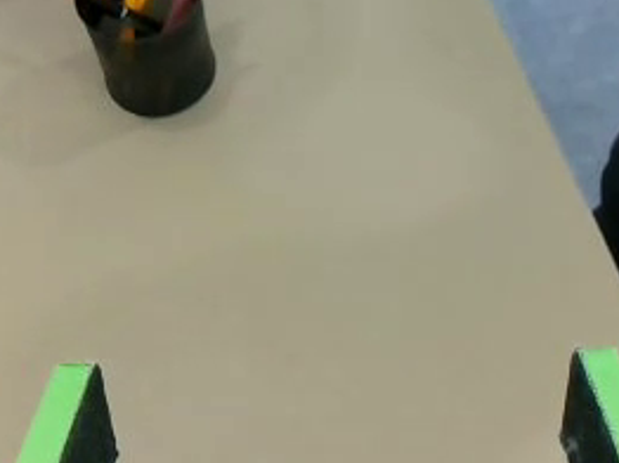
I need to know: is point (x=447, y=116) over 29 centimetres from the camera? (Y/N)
Y

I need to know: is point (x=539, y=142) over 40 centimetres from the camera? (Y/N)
Y

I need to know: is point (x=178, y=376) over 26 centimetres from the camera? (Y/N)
Y

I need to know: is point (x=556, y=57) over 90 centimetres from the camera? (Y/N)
Y

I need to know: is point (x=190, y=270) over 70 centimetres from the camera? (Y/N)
N

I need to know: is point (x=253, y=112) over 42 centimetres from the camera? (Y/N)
Y

